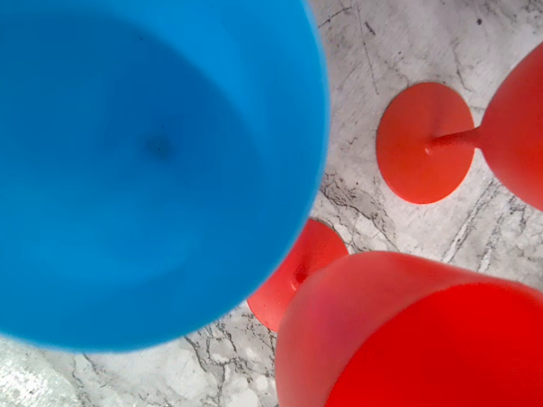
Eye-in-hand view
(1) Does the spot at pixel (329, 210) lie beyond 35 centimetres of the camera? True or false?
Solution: false
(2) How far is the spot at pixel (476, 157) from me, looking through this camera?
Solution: ~27 centimetres
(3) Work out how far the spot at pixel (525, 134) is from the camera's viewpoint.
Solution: ~15 centimetres
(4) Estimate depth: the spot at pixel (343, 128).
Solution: ~25 centimetres
